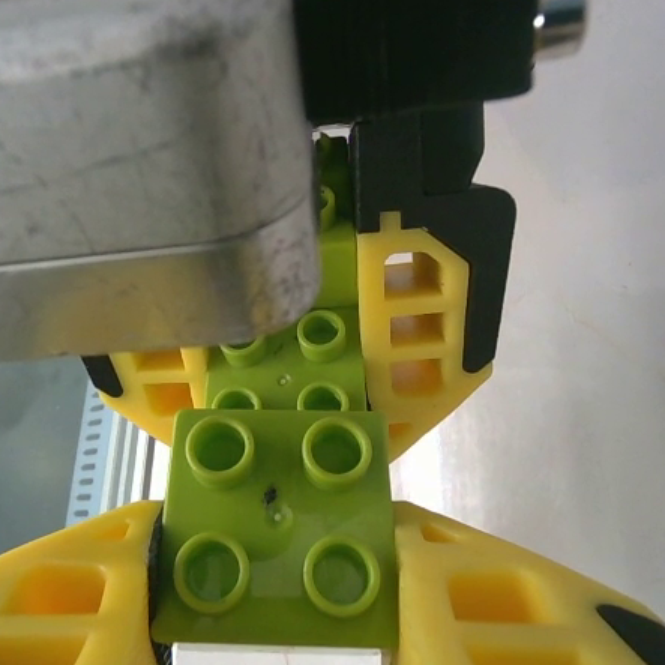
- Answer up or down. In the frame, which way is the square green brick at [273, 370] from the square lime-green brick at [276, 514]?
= up
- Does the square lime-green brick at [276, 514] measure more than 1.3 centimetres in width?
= Yes
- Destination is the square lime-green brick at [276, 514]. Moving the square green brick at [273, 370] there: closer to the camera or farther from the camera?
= closer
